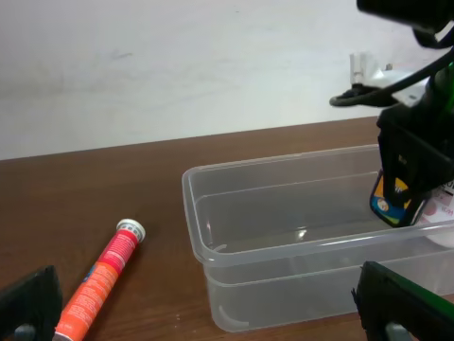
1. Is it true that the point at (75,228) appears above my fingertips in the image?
yes
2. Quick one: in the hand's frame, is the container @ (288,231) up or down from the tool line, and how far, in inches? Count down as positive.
6.1
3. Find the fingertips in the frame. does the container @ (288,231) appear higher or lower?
higher
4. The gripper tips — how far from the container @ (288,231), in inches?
11.5
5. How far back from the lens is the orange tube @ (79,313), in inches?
10.2
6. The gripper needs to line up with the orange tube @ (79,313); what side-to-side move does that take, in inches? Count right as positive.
-4.4
